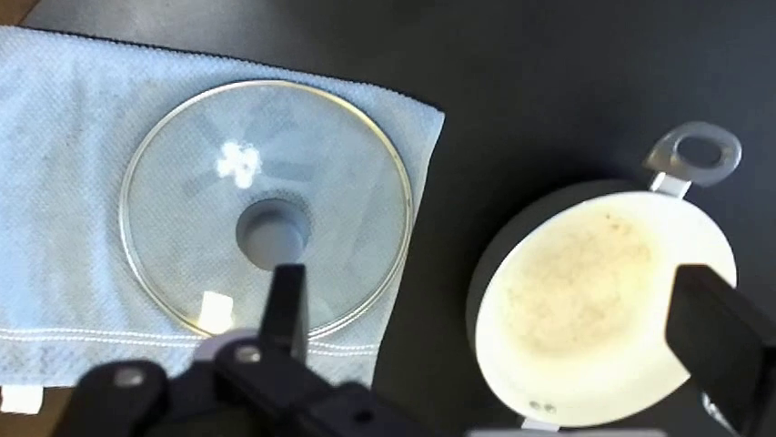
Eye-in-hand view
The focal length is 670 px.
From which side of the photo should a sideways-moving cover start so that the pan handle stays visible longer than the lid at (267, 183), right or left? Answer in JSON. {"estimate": "left"}
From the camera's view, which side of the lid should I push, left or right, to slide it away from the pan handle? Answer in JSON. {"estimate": "right"}
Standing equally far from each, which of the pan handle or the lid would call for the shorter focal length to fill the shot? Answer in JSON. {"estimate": "the lid"}
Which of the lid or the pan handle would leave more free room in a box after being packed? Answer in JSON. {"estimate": "the pan handle"}
